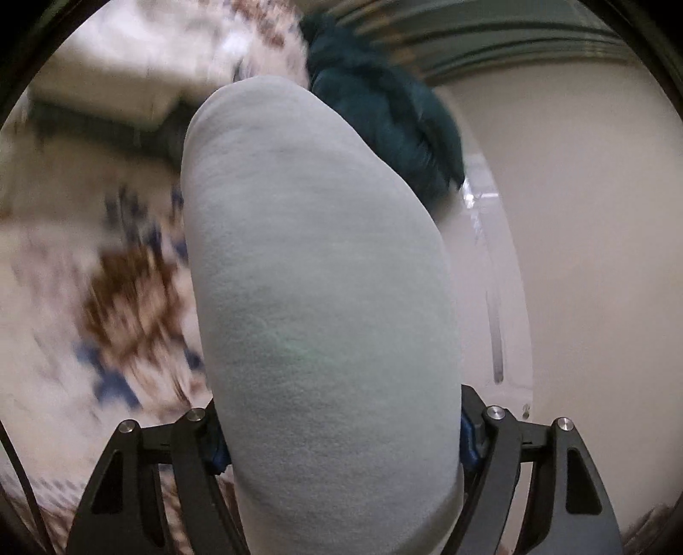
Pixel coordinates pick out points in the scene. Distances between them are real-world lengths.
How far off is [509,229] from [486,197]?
7.54 inches

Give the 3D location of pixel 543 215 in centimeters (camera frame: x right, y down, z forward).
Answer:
(89.4, -33.5, 89.6)

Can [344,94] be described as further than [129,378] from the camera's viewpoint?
Yes

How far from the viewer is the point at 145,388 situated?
0.853ft

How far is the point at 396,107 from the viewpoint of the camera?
0.713m

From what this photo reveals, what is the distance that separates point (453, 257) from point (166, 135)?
42.76 inches

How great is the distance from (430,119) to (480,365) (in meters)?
0.979

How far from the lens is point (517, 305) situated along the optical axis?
0.900 meters

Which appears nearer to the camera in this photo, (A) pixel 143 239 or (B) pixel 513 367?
(A) pixel 143 239

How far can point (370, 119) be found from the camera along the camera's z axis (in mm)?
672

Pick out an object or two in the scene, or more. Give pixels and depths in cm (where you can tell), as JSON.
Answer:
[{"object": "dark teal garment", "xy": [384, 107], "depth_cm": 69.1}, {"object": "pants", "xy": [316, 299]}]

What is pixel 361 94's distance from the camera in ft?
2.167

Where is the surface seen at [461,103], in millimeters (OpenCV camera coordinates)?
(720, -1158, 1205)

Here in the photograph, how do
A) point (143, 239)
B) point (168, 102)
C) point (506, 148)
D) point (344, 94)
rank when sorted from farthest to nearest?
point (506, 148)
point (344, 94)
point (143, 239)
point (168, 102)

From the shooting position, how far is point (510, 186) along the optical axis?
999 millimetres

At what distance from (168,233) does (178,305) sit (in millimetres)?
114

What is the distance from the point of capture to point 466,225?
1063 millimetres

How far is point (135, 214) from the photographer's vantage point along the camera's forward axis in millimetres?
282
